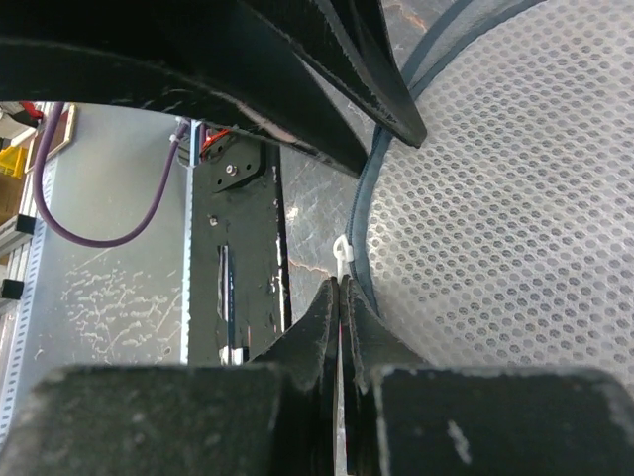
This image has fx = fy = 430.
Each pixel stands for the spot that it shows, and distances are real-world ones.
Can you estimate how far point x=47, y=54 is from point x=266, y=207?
30.5 centimeters
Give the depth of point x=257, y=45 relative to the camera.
14.1 centimeters
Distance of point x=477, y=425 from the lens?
3.1 centimeters
